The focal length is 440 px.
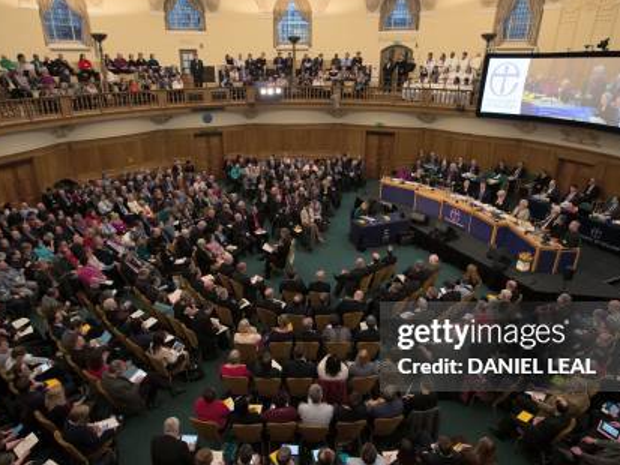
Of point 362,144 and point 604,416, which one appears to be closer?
point 604,416

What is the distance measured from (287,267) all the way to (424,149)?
1118 cm

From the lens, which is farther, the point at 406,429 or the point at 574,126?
the point at 574,126

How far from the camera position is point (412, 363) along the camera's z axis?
281 inches

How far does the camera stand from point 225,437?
20.4ft

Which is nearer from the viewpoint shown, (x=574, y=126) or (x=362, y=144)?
(x=574, y=126)

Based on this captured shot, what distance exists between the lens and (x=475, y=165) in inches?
660

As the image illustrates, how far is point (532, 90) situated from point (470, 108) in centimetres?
252

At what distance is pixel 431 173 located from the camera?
17.4 metres

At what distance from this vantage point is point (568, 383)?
6184 mm

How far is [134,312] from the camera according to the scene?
8.01 m

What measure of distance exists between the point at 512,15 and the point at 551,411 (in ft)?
59.1

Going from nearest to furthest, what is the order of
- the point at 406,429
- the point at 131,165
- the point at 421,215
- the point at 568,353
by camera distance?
the point at 406,429 → the point at 568,353 → the point at 421,215 → the point at 131,165

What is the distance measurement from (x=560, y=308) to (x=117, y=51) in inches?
760

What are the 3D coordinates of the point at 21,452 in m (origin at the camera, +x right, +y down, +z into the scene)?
(-3.56, 2.71, 5.19)

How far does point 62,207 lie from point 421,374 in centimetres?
1177

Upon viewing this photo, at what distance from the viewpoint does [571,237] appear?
10.6 metres

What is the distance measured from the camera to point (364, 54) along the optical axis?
72.2 feet

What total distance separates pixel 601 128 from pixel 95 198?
15.4 m

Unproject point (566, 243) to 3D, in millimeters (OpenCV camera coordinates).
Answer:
(6150, 283, 10649)

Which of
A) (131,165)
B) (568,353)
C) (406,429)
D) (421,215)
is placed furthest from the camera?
(131,165)

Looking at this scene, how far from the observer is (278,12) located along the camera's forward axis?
21.4 meters

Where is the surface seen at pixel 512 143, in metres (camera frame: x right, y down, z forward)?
(7.70, -3.39, 16.96)
